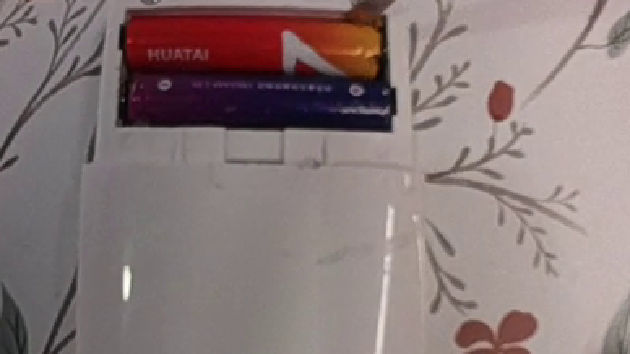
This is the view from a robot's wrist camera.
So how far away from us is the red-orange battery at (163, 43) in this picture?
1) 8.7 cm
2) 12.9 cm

1

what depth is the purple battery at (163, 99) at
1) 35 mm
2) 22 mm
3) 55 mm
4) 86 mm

4

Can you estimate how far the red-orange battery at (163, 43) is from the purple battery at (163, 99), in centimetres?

1.0 cm

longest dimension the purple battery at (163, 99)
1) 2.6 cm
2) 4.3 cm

2

